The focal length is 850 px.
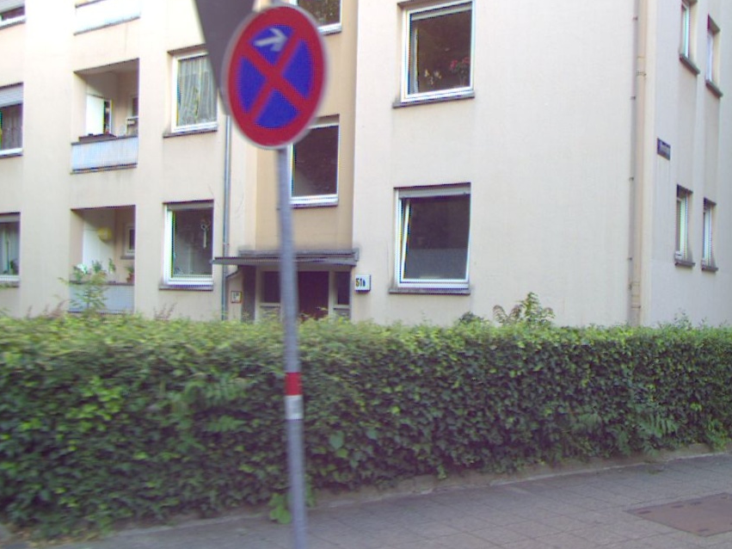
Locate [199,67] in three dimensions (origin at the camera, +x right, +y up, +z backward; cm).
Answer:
(-73, 87, -374)

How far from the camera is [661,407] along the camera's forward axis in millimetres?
7998

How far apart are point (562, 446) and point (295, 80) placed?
488 centimetres

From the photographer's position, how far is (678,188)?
12804 millimetres

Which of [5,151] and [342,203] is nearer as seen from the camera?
[342,203]

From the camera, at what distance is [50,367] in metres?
4.89

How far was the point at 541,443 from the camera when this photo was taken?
7.26m

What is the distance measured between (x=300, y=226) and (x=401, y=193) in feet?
6.69

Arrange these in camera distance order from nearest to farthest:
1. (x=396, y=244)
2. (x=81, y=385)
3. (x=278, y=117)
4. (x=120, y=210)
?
(x=278, y=117) → (x=81, y=385) → (x=396, y=244) → (x=120, y=210)

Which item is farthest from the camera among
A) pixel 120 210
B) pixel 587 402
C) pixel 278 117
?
pixel 120 210

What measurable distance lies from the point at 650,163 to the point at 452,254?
16.3 ft

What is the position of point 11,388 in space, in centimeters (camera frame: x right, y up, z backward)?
(-203, -63, -481)

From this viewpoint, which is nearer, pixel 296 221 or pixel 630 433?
pixel 630 433

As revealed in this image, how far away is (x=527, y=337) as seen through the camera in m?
6.87

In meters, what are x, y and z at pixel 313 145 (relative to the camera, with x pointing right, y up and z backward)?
(-1.04, 2.43, -16.73)

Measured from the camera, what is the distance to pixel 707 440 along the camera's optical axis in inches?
334

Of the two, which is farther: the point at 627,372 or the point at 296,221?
the point at 296,221

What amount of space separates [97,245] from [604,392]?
13.5 meters

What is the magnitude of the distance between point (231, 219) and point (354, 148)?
9.20 feet

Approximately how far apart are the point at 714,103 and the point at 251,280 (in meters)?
8.40

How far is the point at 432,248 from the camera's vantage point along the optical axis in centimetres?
1539

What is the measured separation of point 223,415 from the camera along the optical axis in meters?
5.38

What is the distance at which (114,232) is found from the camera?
60.8 feet
